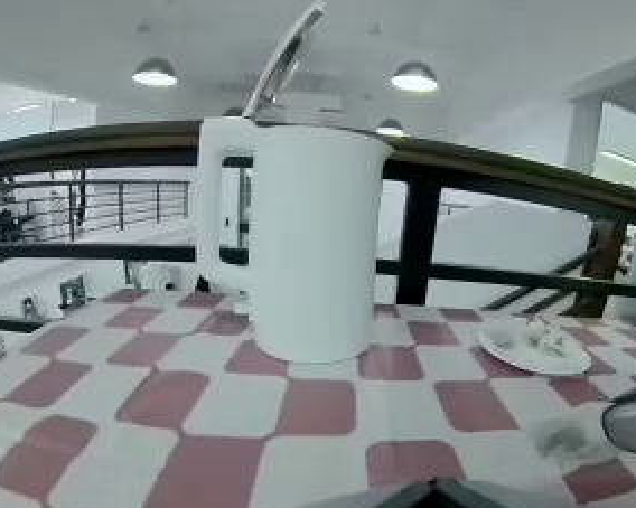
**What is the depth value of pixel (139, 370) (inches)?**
Maybe 13.0 inches.

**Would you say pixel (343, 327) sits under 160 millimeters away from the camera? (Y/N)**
N

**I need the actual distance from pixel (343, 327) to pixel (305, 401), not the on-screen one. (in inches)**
It comes to 3.8 inches.

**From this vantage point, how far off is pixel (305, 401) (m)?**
The camera is 0.281 meters from pixel (305, 401).

